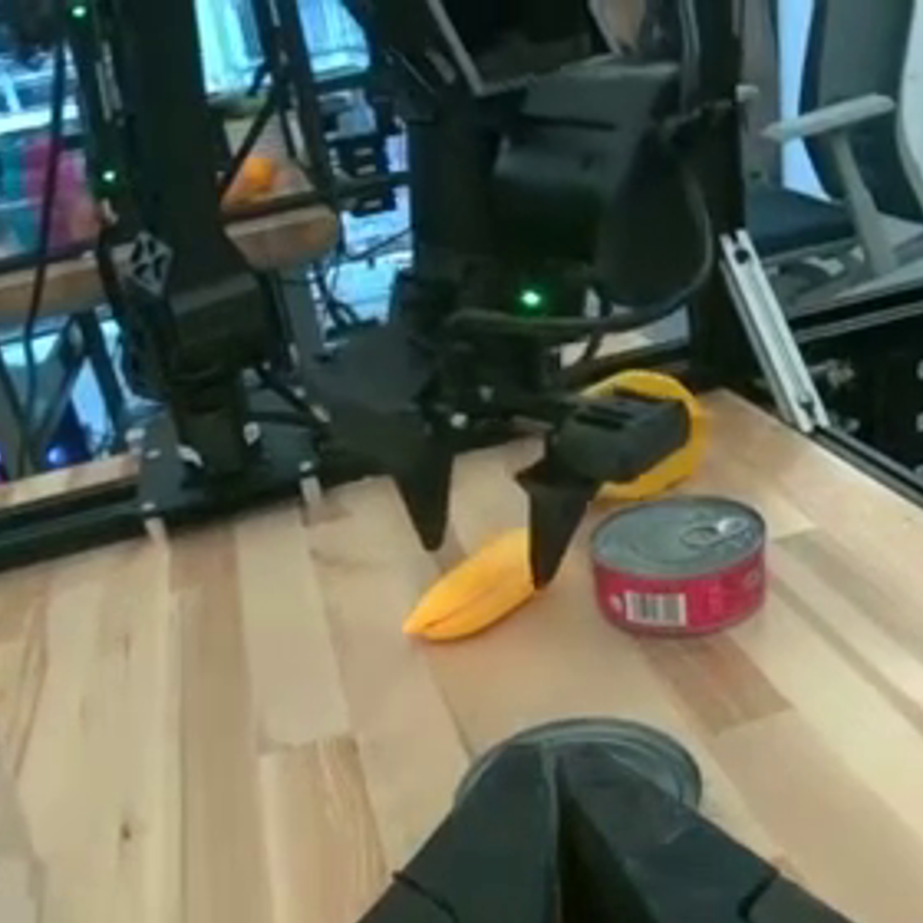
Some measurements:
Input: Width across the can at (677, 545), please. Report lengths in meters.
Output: 0.077 meters
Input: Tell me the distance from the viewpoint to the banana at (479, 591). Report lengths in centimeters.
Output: 52.7 centimeters
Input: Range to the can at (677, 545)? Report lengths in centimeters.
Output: 50.7 centimeters
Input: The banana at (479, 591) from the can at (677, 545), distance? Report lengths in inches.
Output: 3.9 inches
